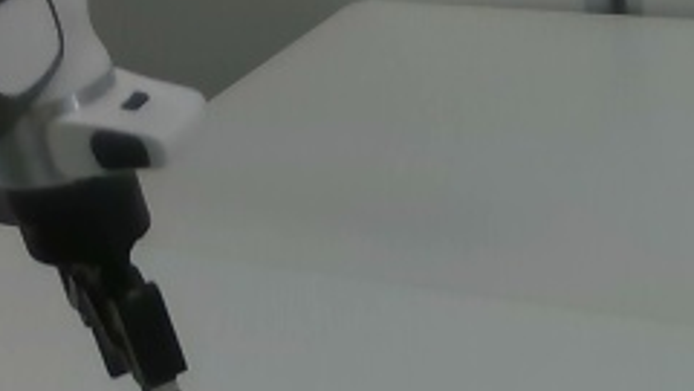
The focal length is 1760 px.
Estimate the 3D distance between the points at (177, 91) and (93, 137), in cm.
6.2
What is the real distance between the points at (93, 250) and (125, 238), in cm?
2.0
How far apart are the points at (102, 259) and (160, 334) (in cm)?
5.6
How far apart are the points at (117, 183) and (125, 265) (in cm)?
4.9
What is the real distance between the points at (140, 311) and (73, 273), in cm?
8.0
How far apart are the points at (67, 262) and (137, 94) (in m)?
0.109
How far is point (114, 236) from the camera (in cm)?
103.7
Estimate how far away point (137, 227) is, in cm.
105.0
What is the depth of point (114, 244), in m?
1.038
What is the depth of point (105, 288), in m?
1.044
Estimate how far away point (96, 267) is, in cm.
104.1
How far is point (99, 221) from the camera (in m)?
1.028
